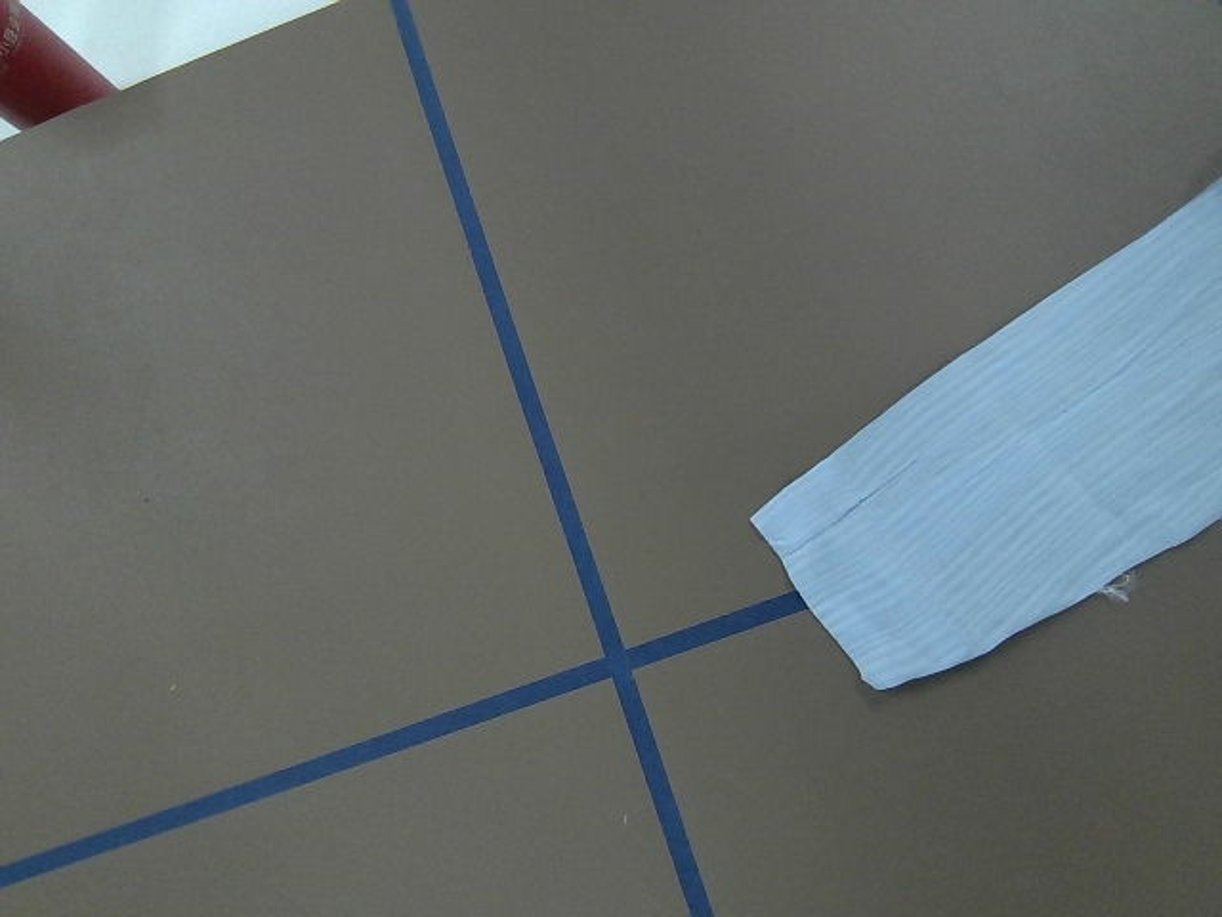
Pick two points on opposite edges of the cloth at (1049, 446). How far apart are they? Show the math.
Actual span ≈ 12.2 cm
Endpoints: (981, 345), (1131, 566)
Apparent span = √((1131 − 981)² + (566 − 345)²) = 267 px
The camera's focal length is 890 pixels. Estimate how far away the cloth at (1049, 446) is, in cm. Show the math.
Depth = focal length × actual span ÷ apparent span = 890 × 12.2 ÷ 267 = 40.7 cm
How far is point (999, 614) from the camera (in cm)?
40.8
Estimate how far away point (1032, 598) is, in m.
0.408
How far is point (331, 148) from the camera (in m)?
0.491
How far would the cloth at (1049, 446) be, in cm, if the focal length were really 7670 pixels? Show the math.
Depth = focal length × actual span ÷ apparent span = 7670 × 12.2 ÷ 267 = 350.5 cm
